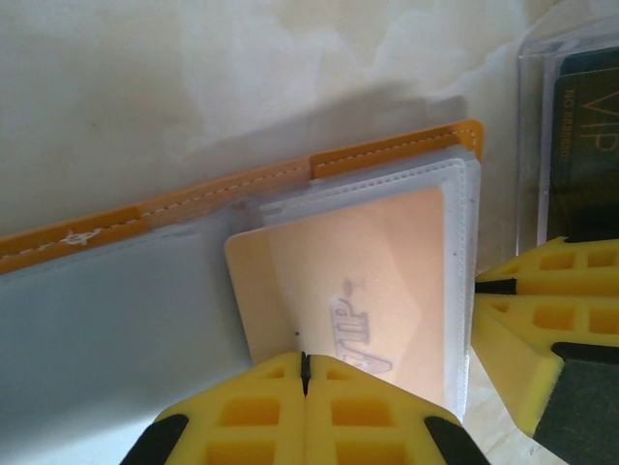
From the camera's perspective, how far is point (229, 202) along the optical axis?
0.293 feet

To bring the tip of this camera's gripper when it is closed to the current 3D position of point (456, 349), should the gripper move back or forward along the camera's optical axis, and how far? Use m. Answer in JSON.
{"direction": "forward", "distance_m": 0.023}

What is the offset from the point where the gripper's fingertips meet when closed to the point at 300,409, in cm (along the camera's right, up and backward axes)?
(-0.1, 0.4, 2.8)

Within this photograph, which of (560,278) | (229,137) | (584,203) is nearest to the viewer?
(229,137)

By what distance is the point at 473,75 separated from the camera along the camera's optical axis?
0.120 meters

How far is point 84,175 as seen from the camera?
0.255ft

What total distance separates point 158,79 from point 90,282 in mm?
43

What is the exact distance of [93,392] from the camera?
0.080 m

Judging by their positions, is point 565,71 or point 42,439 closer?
point 42,439

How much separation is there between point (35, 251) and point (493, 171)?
0.459ft

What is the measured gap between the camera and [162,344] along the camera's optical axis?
8.2 centimetres

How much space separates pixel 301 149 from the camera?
0.099 metres

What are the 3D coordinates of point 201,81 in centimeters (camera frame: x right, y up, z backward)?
(-2.2, 3.4, -8.3)

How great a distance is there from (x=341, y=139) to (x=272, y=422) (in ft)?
0.235

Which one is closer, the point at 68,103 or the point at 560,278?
the point at 68,103

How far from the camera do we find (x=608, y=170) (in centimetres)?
12.9

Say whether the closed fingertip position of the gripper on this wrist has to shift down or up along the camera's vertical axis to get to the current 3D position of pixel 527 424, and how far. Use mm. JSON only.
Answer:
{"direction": "down", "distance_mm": 20}

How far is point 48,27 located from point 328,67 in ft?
0.196

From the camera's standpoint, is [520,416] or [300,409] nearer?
[300,409]

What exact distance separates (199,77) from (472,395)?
17.4cm

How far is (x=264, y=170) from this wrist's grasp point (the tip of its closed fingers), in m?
0.052

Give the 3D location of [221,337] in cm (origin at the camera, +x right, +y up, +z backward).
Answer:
(-1.9, -2.3, -8.8)

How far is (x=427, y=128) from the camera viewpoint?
0.117 meters

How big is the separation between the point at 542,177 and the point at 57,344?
164mm

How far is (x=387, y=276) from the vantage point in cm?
9.8

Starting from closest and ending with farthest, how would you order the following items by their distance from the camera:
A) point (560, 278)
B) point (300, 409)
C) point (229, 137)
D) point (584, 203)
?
point (300, 409)
point (229, 137)
point (560, 278)
point (584, 203)

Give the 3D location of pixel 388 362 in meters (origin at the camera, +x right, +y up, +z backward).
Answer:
(0.024, -0.036, -0.108)
